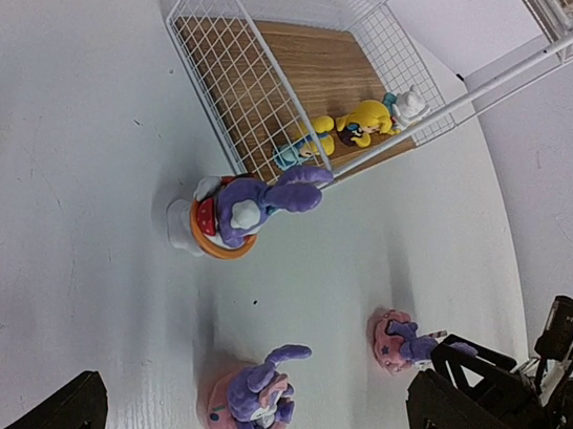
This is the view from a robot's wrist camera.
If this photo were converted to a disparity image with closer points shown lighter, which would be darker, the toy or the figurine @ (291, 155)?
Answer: The figurine
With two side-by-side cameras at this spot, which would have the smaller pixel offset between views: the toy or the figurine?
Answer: The figurine
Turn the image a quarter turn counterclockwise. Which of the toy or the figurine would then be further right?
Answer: The toy
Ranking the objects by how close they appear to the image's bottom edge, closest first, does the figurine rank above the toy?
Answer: No
